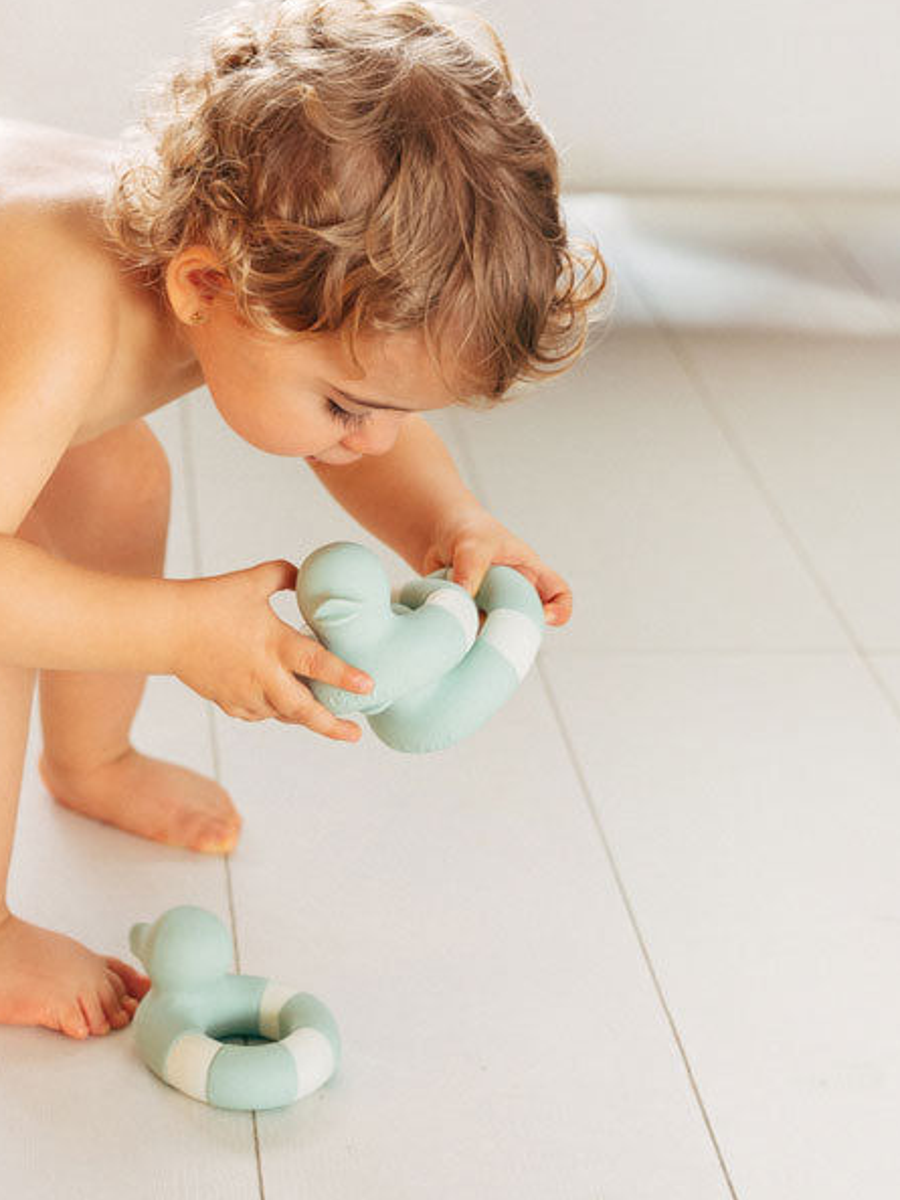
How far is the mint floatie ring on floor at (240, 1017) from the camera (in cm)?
118.2
